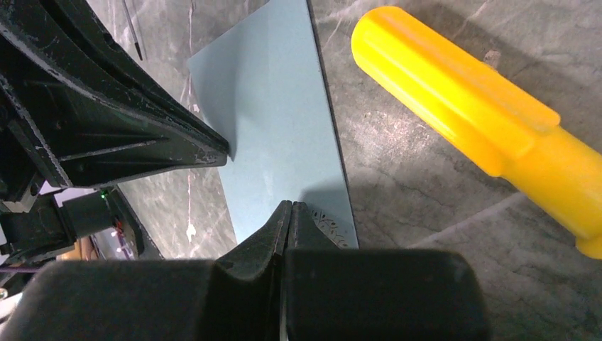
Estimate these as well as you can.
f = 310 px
### Can you tell how much farther the camera is from the spot at [181, 255] than from the spot at [440, 38]?
25.7 centimeters.

### Looking from the camera, how much further away is the spot at [254, 217] than the spot at [142, 290]?
16.0 centimeters.

### how far away is the spot at [210, 195] from the camera in this shot
23.4 centimeters.

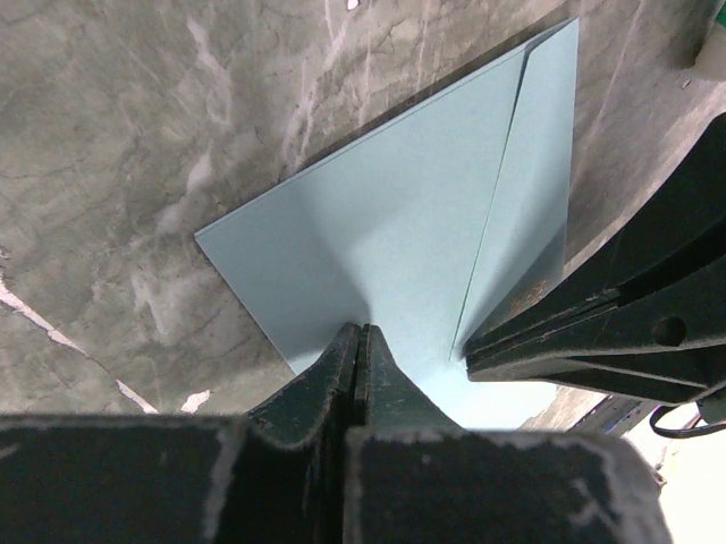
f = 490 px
### Can you tell how much farther the camera is from the spot at [581, 32] than from the spot at [182, 247]?
2.8 centimeters.

### Looking from the camera, how much further away is the spot at [285, 304] than the spot at [183, 224]?
2.7 centimeters.

### how far away is the spot at [150, 161] from the camera in this shot
9.3 centimeters.

